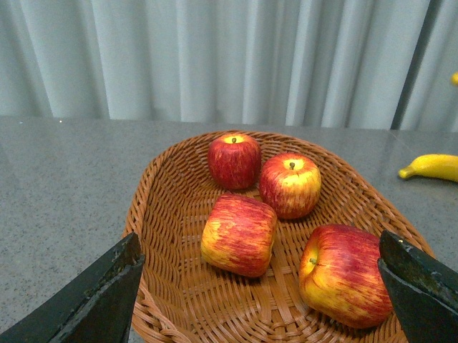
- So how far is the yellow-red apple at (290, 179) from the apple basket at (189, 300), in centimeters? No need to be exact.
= 15
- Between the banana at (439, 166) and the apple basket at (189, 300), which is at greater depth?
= banana
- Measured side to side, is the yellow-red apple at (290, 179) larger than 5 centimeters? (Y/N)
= Y
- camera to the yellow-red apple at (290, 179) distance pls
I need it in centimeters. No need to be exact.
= 30
